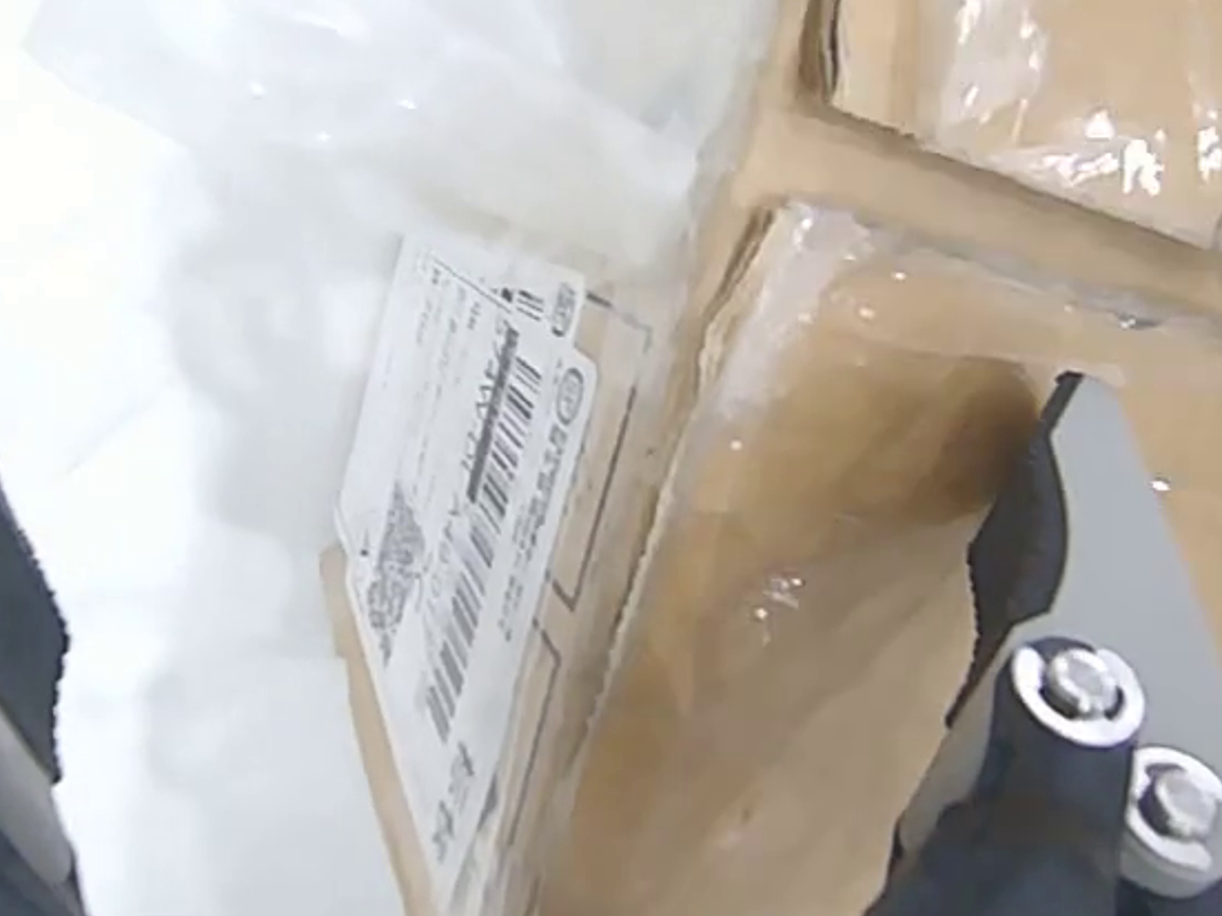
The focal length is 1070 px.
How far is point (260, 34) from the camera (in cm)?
23.9
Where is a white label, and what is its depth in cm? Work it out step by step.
Pixel: (480, 398)
Endpoints: (396, 759), (511, 253)
Span in pixels = √((511 − 396)² + (759 − 253)²) = 519 px
Real span ≈ 8.9 cm
Depth = focal length × real span / span in pixels = 1070 × 8.9 / 519 = 18.3 cm
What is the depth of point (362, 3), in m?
0.242
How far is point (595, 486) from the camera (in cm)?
12.5
